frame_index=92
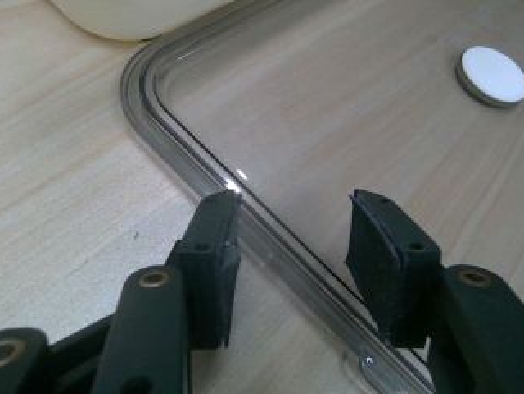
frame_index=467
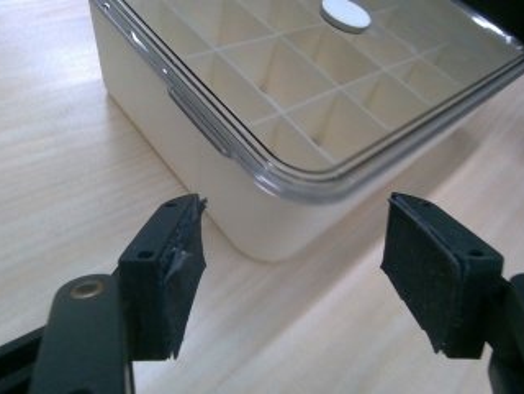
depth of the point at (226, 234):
0.20 metres.
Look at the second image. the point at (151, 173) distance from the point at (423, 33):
0.28 metres.
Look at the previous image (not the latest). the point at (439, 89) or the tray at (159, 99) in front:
The tray at (159, 99).
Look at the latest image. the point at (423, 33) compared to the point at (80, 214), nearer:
The point at (80, 214).
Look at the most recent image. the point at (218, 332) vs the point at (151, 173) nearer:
The point at (218, 332).
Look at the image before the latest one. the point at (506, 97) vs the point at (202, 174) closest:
The point at (202, 174).
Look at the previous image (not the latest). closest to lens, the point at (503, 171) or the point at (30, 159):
The point at (30, 159).
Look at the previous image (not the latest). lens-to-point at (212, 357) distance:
0.10 metres.
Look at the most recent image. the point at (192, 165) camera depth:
0.19 metres.
